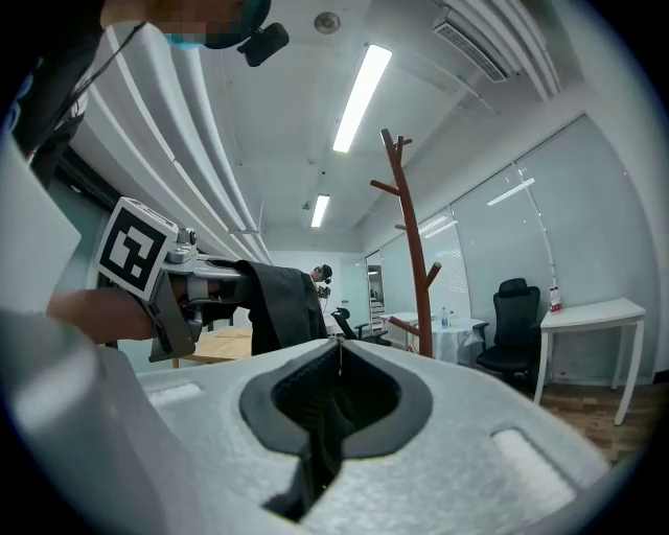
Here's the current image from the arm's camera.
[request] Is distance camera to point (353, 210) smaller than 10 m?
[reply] Yep
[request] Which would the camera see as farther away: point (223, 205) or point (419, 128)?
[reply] Point (419, 128)
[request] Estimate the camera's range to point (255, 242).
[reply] Approx. 2.51 m
